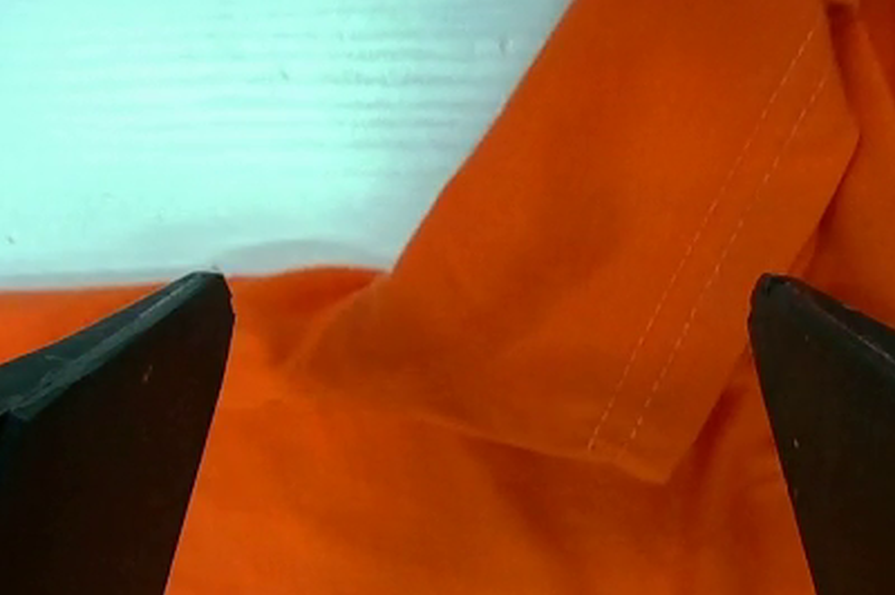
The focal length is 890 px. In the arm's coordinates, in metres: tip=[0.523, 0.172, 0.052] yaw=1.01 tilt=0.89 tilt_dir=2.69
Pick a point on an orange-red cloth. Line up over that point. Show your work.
Orange-red cloth: pixel (495, 488)
Going straight down, the gripper lands at: (517, 269)
Error right in the image ≈ -0.004 m
Error up in the image ≈ -0.045 m
Image right, in the arm's axes = (cos(yaw), sin(yaw)) = (cos(1.01), sin(1.01)) = (0.532, 0.847)
Image up, in the arm's axes = (-sin(yaw), cos(yaw)) = (-0.847, 0.532)
Move = error right × image right + error up × image up = -0.004 × (0.532, 0.847) + (-0.045) × (-0.847, 0.532) = (0.036, -0.027) m
New position = tip + move = (0.523, 0.172) + (0.036, -0.027) = (0.559, 0.145) m
Distance to move = √(0.036² + (-0.027)²) = 0.045 m
Lined up before the move (within 0.02 m)? 0.045 ≥ 0.02, so no
